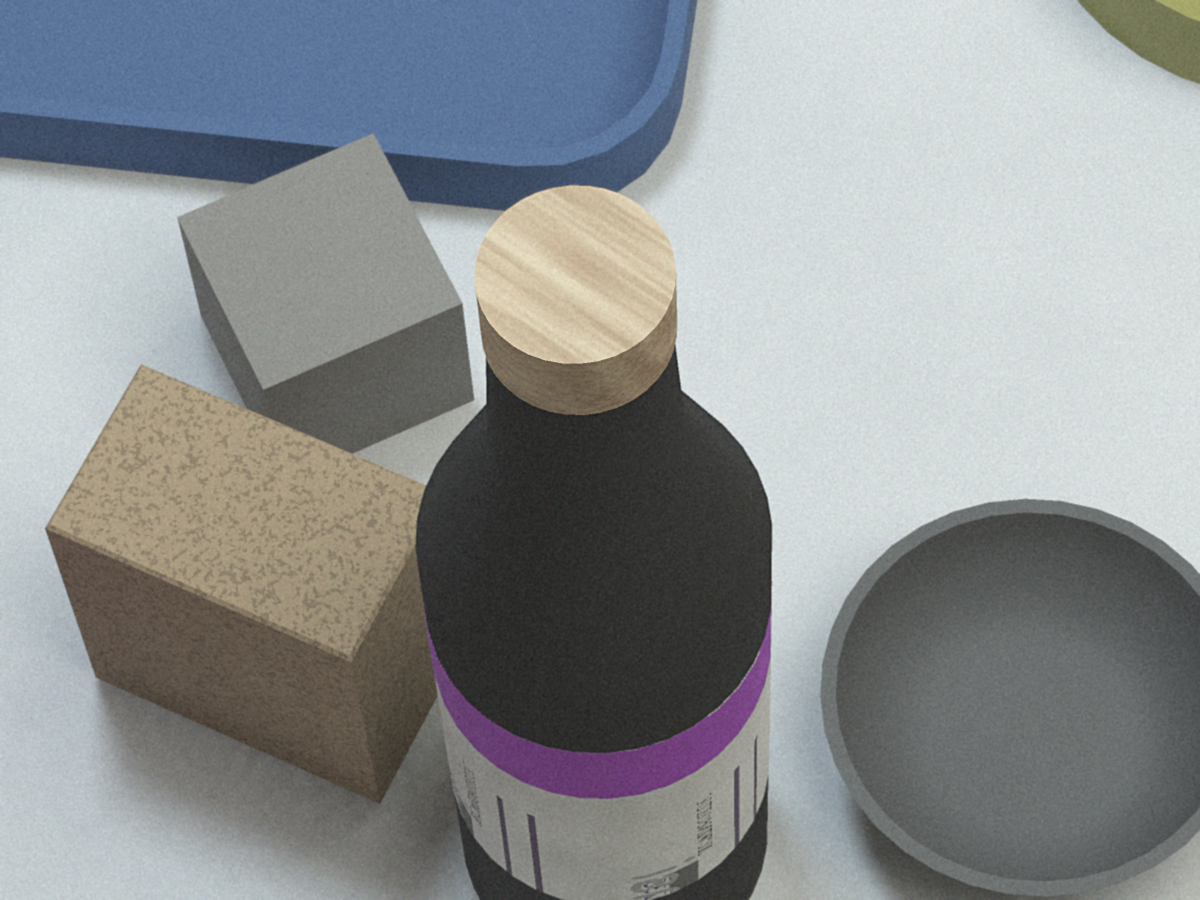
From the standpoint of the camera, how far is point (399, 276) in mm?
862

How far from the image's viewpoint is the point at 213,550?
804 millimetres

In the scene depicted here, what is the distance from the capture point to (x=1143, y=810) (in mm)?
846

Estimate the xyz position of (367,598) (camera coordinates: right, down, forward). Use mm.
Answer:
(-43, 27, 799)

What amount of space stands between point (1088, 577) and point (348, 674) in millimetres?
156

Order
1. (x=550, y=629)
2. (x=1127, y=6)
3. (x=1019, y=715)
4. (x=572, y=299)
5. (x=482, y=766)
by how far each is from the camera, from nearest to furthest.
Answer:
(x=572, y=299)
(x=550, y=629)
(x=482, y=766)
(x=1019, y=715)
(x=1127, y=6)

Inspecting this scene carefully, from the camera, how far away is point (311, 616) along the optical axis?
2.617 ft

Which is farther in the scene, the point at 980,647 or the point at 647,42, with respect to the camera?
the point at 647,42

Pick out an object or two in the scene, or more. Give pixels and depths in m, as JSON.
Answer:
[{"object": "block", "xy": [330, 300], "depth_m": 0.860}, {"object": "box", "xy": [250, 581], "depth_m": 0.801}]

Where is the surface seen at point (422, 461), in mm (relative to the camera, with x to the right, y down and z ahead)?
(-36, 2, 892)

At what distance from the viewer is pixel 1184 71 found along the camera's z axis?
0.923m

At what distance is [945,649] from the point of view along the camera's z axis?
2.836ft

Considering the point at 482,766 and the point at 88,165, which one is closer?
the point at 482,766

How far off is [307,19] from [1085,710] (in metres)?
0.227

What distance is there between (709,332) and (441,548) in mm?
195

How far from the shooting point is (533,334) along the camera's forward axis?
643 millimetres

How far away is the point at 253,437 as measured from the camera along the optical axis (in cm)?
81.4

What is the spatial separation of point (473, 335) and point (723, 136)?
0.230 ft
